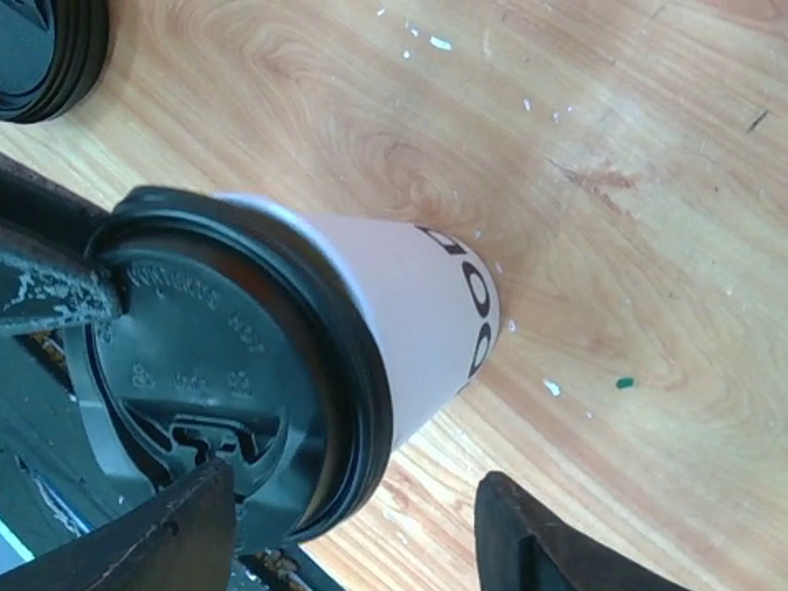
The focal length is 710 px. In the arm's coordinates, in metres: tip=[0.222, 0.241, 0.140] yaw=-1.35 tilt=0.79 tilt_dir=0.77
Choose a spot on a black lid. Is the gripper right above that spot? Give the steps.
Black lid: pixel (10, 53)
Spot straight below the gripper: (366, 469)
Gap right in the picture ≈ -0.232 m
Gap up in the picture ≈ 0.130 m
Picture right, in the arm's axes = (cos(yaw), sin(yaw)) = (cos(-1.35), sin(-1.35)) = (0.219, -0.976)
Picture up, in the arm's axes = (-sin(yaw), cos(yaw)) = (0.976, 0.219)
Move = gap right × picture right + gap up × picture up = -0.232 × (0.219, -0.976) + 0.130 × (0.976, 0.219) = (0.076, 0.255) m
Goal = tip + move = (0.222, 0.241) + (0.076, 0.255) = (0.298, 0.496) m
Length of the move = √(0.076² + 0.255²) = 0.266 m
Lined up (within 0.02 m)? 0.266 ≥ 0.02, so no
